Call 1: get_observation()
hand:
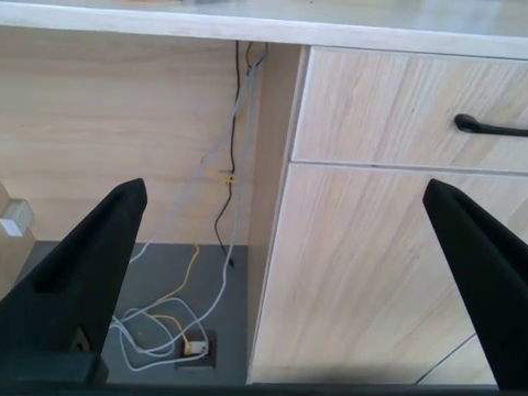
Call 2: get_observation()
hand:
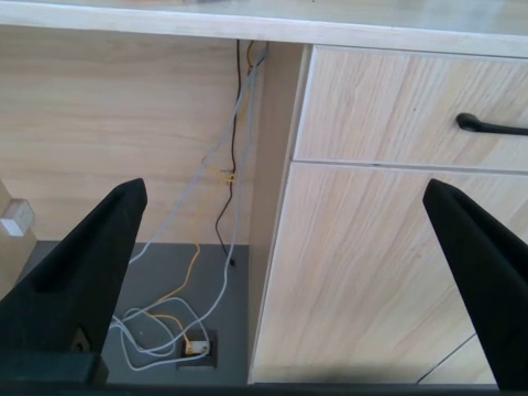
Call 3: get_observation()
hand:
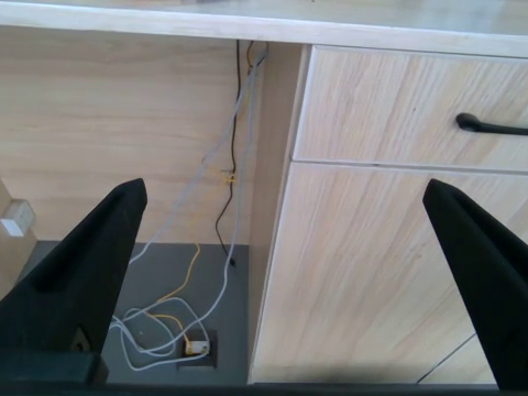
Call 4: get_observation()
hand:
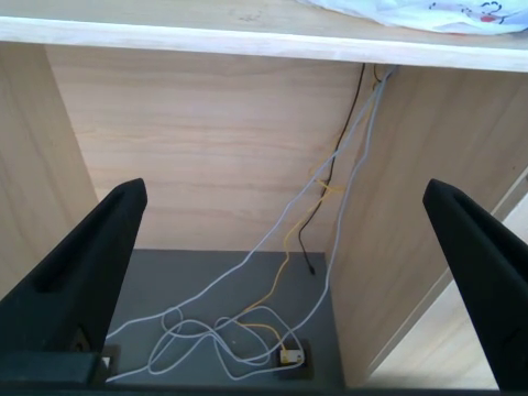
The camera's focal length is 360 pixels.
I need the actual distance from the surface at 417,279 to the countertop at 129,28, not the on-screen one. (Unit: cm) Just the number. 62.5
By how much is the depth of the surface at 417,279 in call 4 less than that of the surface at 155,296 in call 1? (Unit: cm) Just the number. 49.0
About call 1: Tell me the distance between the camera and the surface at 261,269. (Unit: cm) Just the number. 63.5
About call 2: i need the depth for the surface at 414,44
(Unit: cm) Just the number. 31.7
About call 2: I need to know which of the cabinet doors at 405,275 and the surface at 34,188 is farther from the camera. surface at 34,188
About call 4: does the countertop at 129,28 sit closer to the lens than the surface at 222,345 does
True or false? True.
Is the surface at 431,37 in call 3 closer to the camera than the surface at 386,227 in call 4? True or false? True.
